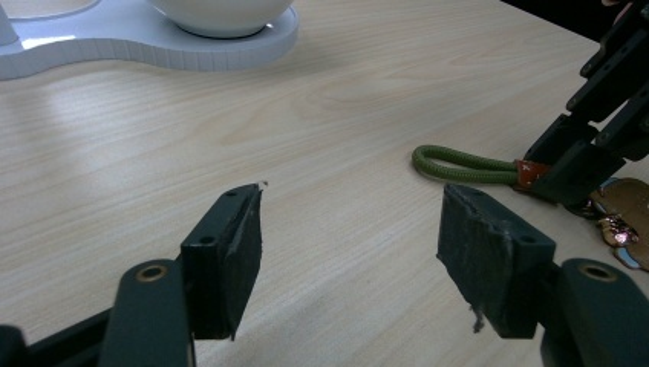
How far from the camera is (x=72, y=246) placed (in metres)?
0.137

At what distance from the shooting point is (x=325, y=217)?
0.169 metres

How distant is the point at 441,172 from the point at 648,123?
0.309 feet

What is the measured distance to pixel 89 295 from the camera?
125mm

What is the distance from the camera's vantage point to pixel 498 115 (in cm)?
27.3

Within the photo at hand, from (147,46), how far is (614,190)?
1.045 feet

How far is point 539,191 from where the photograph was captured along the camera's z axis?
0.199m

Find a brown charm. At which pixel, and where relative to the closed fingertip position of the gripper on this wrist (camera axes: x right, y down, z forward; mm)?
(628,207), offset (165, 6, 75)

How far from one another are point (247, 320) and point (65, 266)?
7.6 cm

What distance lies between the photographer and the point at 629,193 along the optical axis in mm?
192

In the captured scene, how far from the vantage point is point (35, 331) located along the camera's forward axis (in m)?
0.114

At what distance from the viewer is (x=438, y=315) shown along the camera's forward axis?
0.465ft

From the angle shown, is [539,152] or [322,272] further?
[539,152]

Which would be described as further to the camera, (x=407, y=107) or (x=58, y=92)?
(x=407, y=107)

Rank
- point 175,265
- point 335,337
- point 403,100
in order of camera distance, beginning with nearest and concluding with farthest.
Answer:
point 175,265, point 335,337, point 403,100

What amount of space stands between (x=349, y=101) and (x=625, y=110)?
159mm

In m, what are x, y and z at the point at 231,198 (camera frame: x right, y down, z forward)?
(-0.024, 0.004, 0.086)

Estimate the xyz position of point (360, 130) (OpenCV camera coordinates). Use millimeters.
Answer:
(25, -36, 228)
